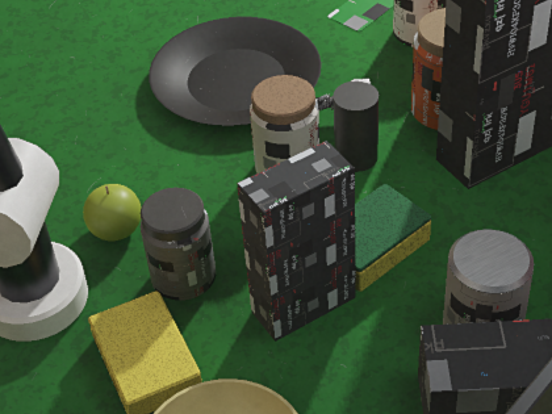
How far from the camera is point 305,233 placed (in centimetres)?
95.6

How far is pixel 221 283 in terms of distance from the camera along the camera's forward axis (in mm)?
1089

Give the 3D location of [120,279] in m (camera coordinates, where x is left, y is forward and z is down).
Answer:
(0.158, 1.100, 0.073)

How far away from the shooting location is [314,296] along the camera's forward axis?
102.4cm

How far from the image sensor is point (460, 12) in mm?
1029

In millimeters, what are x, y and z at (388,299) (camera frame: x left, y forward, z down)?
(-110, 1063, 90)

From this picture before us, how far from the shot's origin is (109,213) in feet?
3.605

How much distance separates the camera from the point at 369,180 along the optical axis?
1179 mm

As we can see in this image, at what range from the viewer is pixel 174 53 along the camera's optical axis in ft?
4.368

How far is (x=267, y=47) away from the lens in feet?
4.404

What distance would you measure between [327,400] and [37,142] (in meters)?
0.489

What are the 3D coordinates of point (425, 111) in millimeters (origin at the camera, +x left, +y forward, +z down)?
(-168, 1213, -108)

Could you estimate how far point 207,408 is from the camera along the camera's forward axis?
966mm
